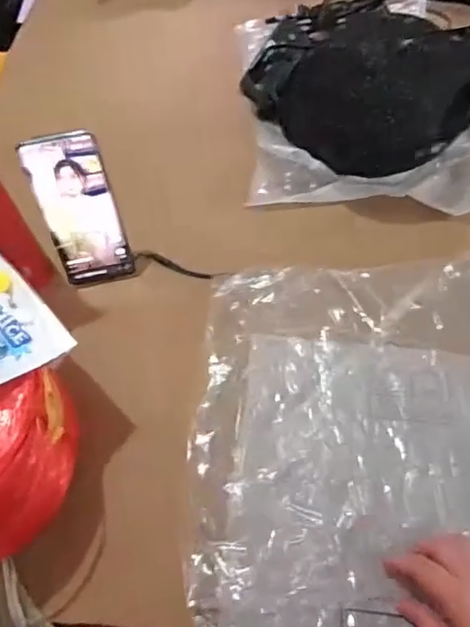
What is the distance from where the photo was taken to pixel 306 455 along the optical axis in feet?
1.71

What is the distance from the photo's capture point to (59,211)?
594mm

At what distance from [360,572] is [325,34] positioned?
2.043 ft

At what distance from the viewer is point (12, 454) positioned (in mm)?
436

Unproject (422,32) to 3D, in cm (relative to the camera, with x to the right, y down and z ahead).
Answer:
(21.8, -32.1, 65.4)

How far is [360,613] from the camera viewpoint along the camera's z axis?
452mm

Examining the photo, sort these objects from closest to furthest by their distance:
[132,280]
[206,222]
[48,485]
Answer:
1. [48,485]
2. [132,280]
3. [206,222]

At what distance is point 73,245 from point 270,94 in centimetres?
33.9

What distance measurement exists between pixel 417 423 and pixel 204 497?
0.729 feet

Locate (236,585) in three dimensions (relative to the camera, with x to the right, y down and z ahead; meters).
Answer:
(0.002, 0.237, 0.463)

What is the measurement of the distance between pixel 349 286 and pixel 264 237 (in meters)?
0.16

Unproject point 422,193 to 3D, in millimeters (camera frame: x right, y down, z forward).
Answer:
(232, -146, 682)

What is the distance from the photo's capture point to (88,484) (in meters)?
0.55

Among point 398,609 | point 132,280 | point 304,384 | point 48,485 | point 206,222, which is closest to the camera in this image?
point 398,609

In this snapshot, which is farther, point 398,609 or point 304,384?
point 304,384

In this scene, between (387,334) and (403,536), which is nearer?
(403,536)

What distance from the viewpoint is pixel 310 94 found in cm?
73.6

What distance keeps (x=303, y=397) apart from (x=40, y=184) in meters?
0.34

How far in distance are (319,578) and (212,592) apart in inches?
3.75

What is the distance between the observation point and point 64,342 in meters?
0.48

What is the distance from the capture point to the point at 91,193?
0.59 meters

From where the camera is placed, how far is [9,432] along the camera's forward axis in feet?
1.44

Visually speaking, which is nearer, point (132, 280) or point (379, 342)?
point (379, 342)
